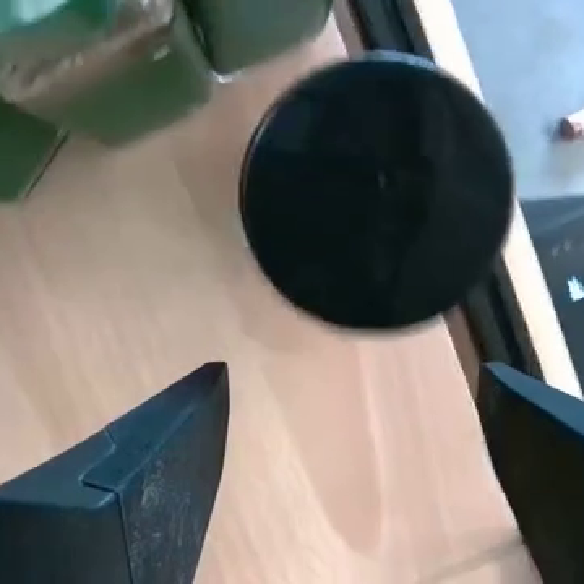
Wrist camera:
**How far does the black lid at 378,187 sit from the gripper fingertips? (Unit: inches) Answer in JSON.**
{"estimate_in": 1.6}

